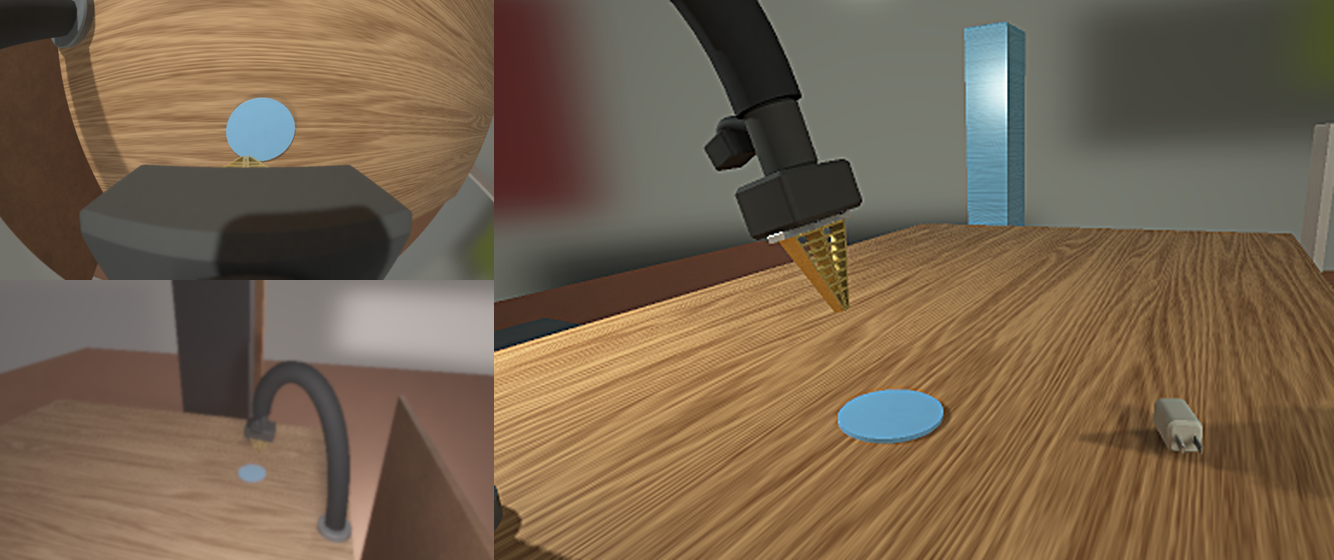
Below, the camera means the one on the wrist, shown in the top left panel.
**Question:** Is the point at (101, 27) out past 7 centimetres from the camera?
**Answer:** yes

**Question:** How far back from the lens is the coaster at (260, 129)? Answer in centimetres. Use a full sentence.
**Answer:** The coaster at (260, 129) has a depth from the camera of 24.9 centimetres.

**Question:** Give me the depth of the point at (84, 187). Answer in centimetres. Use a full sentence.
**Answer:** The distance from the camera to the point at (84, 187) comes out to 40.2 centimetres.

